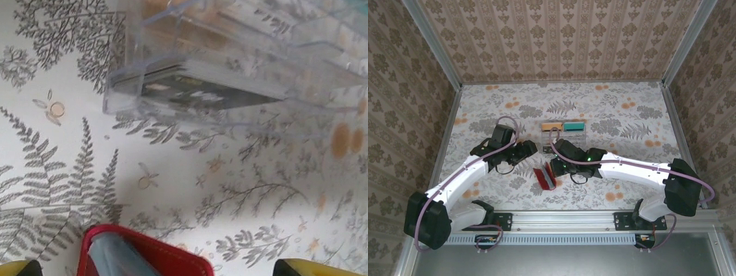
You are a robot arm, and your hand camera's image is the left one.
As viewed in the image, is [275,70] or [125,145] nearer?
[125,145]

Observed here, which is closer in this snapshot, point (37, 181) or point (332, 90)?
point (37, 181)

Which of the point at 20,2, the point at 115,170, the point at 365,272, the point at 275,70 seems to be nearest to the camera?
the point at 20,2

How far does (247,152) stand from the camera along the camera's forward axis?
0.955 feet

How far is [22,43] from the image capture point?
164 millimetres

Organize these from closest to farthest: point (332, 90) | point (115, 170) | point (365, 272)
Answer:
1. point (115, 170)
2. point (332, 90)
3. point (365, 272)

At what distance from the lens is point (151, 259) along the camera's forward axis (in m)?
0.184

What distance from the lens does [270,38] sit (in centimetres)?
29.0

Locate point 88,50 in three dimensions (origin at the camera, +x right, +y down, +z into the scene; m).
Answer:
(-0.050, -0.046, 0.187)

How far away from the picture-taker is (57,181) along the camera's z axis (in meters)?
0.185

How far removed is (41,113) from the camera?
174 millimetres

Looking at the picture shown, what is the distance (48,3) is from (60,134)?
0.065 meters

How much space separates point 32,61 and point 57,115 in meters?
0.029

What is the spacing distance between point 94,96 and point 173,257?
0.308 ft

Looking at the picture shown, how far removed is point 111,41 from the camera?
0.642 feet

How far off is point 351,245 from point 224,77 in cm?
37.3

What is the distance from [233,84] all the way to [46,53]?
0.094m

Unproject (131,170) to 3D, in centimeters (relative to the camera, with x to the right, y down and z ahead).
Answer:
(-3.2, 1.9, 21.7)

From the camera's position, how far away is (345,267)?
1.497 ft

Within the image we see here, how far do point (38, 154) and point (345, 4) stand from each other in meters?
0.185

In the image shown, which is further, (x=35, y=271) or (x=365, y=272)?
(x=365, y=272)

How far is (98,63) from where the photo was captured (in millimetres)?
192

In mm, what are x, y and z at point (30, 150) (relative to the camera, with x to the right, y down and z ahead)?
(-76, 6, 173)
